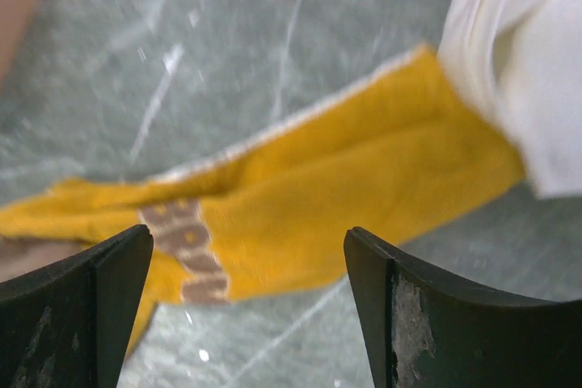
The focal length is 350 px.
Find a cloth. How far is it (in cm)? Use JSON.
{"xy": [390, 161], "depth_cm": 22.1}
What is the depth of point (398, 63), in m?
0.251
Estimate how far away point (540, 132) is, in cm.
20.8
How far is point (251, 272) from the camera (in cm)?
22.5
